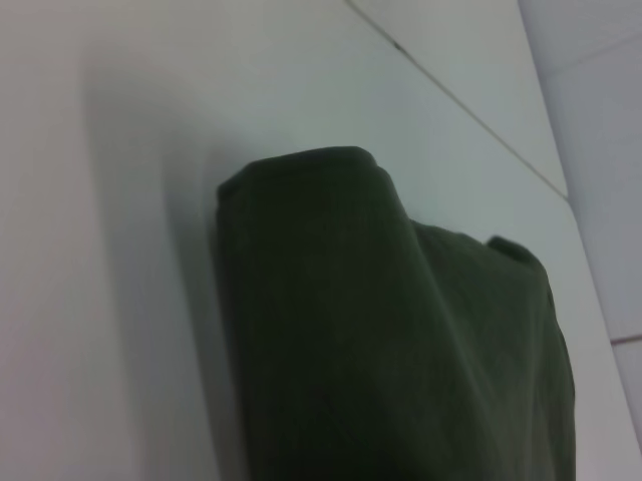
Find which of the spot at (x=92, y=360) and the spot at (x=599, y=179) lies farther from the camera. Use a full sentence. When the spot at (x=92, y=360) and the spot at (x=599, y=179) are compared by camera distance, the farther is the spot at (x=599, y=179).
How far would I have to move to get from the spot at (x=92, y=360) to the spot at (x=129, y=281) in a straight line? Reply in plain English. Straight-line distance, the spot at (x=92, y=360) to the spot at (x=129, y=281): 2.6 centimetres.
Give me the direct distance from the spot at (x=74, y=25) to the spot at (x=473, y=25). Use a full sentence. The distance from the spot at (x=74, y=25) to the spot at (x=473, y=25) is 48.8 centimetres.
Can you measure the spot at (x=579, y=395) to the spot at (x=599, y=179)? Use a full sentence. The distance from the spot at (x=579, y=395) to the spot at (x=599, y=179) is 30.6 centimetres.
